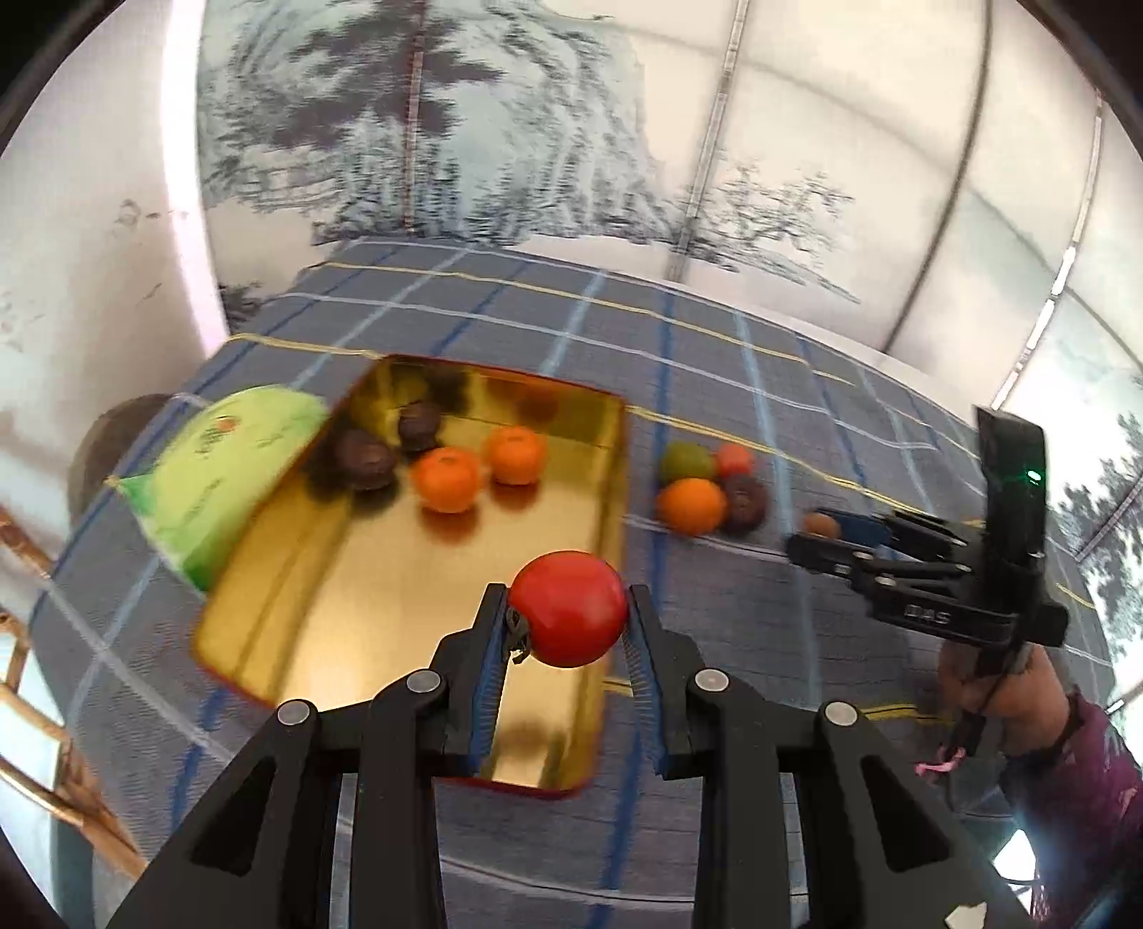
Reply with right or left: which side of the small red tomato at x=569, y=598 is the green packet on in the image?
left

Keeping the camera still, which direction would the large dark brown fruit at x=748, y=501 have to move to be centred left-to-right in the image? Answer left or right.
left

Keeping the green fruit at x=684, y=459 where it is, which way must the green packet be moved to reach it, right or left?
right

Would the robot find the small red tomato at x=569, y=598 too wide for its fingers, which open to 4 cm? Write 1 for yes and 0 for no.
0

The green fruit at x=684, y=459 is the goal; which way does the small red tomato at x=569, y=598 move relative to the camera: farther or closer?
farther

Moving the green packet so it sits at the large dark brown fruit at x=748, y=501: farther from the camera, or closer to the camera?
farther

